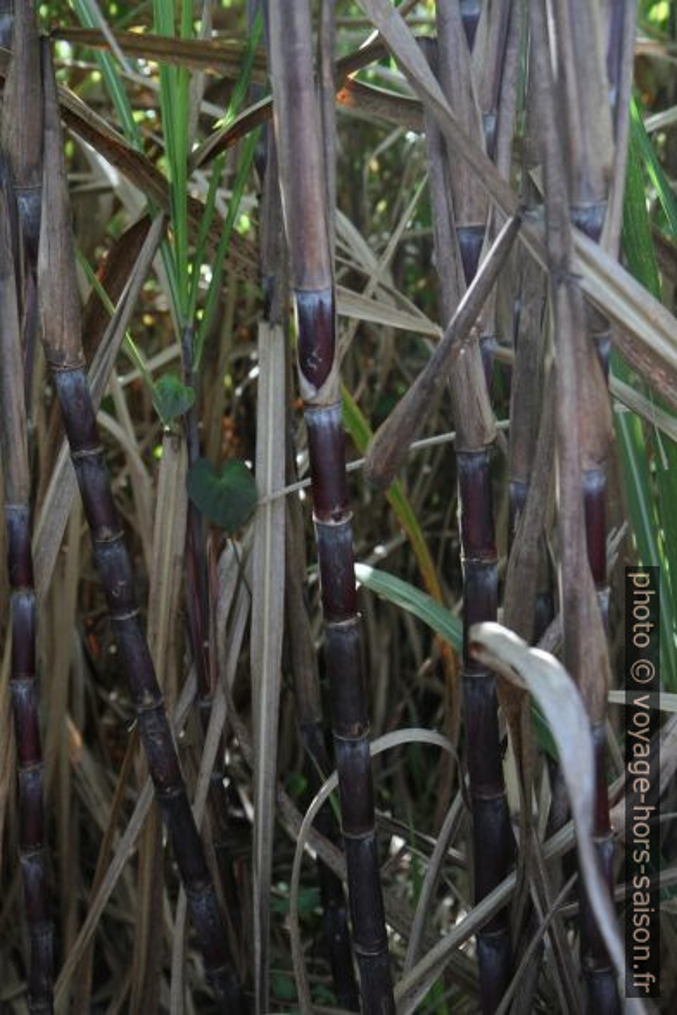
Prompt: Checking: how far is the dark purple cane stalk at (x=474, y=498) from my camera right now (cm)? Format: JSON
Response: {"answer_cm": 209}

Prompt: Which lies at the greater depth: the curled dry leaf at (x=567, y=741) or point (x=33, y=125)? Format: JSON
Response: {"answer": "point (x=33, y=125)"}

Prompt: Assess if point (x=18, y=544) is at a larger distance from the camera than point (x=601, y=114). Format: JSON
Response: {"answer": true}

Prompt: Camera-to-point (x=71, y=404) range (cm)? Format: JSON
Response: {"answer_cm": 215}

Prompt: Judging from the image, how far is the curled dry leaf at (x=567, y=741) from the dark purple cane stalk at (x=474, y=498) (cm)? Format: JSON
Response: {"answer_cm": 48}

